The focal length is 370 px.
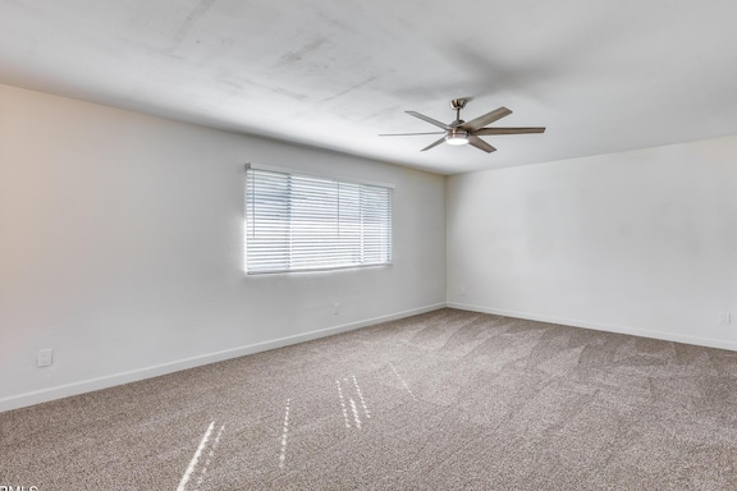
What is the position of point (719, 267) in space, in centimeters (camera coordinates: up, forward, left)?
(-25, 432, -395)

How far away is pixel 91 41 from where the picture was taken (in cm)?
207

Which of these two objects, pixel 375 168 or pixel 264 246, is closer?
pixel 264 246

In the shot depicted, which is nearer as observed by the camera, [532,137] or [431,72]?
[431,72]

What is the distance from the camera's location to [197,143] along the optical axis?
3.62 m

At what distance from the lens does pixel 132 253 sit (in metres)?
3.21

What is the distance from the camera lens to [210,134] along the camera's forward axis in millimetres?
3710

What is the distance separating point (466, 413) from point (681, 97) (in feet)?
9.92

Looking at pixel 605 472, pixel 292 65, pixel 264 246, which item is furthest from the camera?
pixel 264 246

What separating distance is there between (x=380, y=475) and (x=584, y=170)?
4.86m

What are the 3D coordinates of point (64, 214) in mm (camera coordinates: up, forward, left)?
(250, 2888, 2429)

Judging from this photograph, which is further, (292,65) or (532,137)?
(532,137)

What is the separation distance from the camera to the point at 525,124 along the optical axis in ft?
12.0

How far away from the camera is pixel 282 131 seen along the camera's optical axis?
382 centimetres

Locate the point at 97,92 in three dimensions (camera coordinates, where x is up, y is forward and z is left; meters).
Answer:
(1.18, 2.79, 2.08)

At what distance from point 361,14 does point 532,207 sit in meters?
4.57

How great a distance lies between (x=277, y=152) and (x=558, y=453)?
3.73m

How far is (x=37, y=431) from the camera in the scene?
2.36 metres

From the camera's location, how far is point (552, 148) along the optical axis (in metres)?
4.69

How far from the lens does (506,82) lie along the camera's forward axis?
2.70 m

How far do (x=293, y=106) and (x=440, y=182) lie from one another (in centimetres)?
387

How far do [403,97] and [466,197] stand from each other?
3701 millimetres

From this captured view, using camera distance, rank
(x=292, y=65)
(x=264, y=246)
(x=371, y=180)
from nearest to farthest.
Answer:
(x=292, y=65) < (x=264, y=246) < (x=371, y=180)
